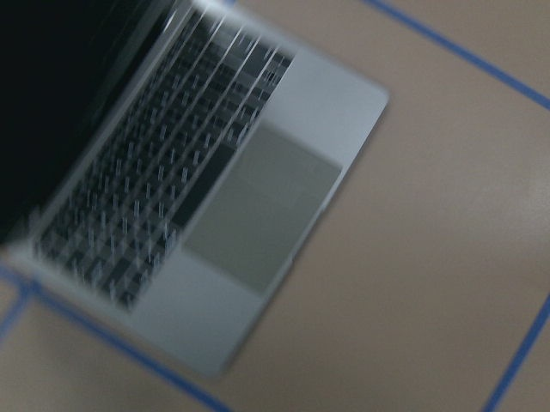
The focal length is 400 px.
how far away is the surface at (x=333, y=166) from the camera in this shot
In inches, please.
The surface at (x=333, y=166) sits about 14.1 inches away.

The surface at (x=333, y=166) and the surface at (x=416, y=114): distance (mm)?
About 94 millimeters apart.

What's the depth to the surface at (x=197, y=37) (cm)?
The depth is 36.2 centimeters.

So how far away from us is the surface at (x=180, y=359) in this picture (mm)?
Depth: 340 millimeters.

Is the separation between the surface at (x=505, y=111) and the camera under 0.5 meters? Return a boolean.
true

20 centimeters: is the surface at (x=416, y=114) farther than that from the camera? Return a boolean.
true

